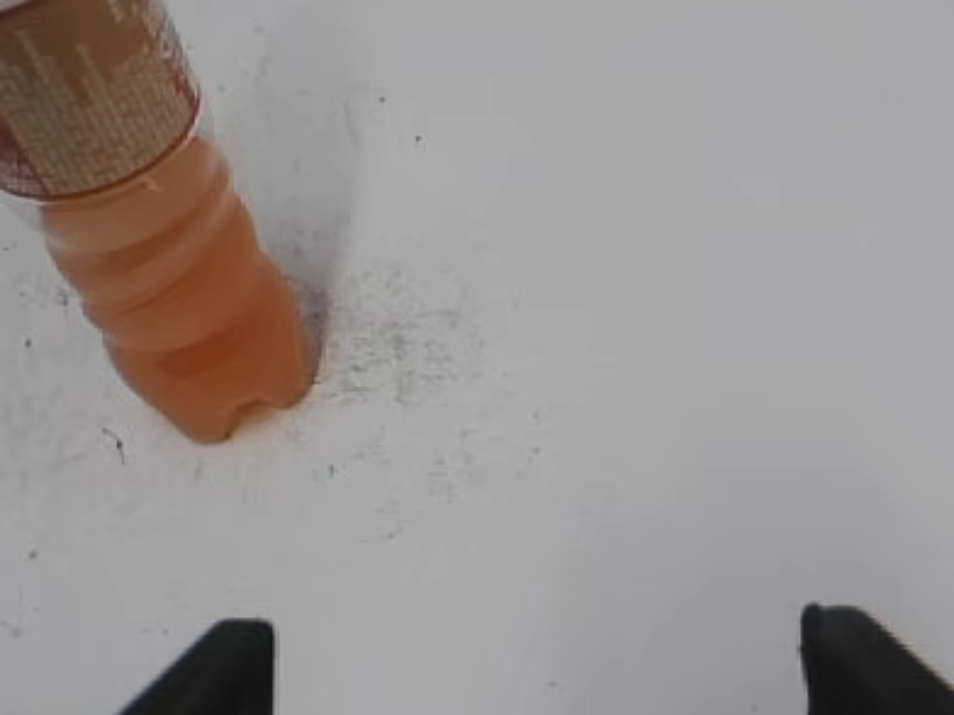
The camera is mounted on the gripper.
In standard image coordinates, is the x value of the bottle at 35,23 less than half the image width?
yes
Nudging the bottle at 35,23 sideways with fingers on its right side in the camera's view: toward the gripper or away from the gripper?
away from the gripper
